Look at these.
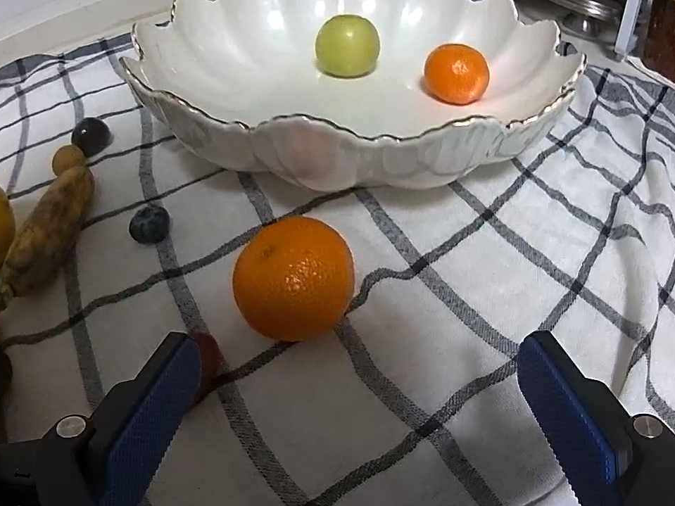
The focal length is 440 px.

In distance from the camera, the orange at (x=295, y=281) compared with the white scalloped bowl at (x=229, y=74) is closer.
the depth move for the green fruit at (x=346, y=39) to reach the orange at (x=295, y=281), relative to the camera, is closer
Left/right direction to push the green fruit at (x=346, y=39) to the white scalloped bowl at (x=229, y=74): left.
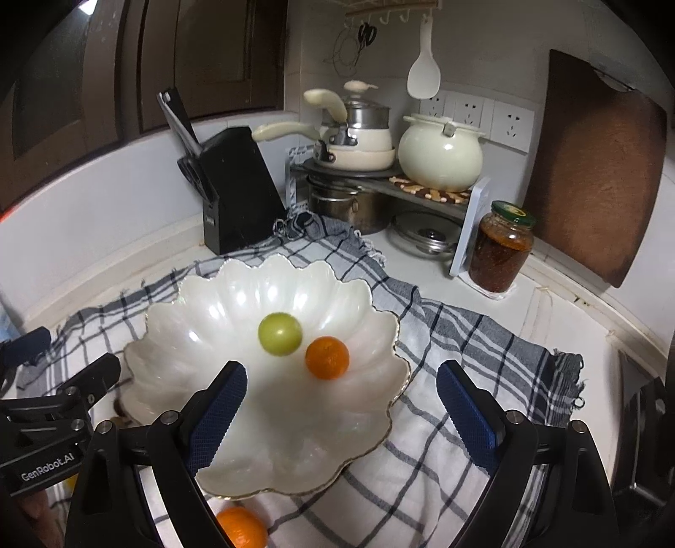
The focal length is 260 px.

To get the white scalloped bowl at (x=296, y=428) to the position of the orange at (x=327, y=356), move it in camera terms 3 centimeters right, 7 centimeters up and 3 centimeters forward.
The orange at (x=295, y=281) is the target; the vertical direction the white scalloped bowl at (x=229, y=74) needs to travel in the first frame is down.
